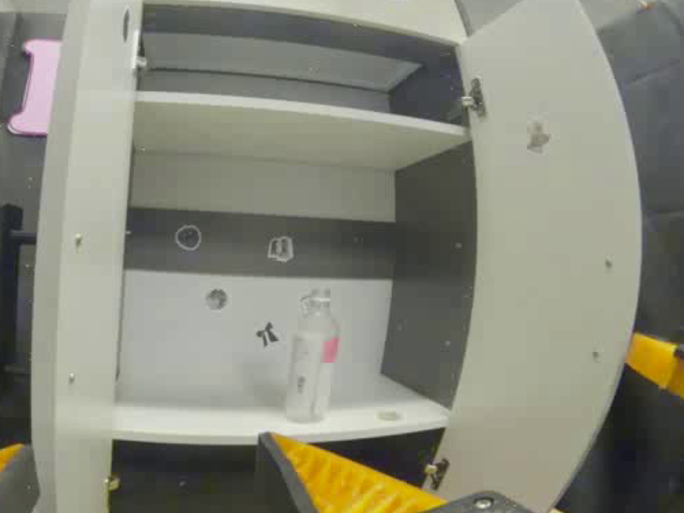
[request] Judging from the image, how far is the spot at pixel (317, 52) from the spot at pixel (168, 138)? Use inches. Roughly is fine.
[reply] 12
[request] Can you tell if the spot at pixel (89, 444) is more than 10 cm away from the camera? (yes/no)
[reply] yes
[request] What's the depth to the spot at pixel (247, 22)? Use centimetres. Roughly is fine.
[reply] 56
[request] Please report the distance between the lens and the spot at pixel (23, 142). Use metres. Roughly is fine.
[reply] 0.77
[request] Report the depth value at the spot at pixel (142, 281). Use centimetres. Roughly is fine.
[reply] 70
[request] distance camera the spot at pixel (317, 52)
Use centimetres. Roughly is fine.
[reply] 67
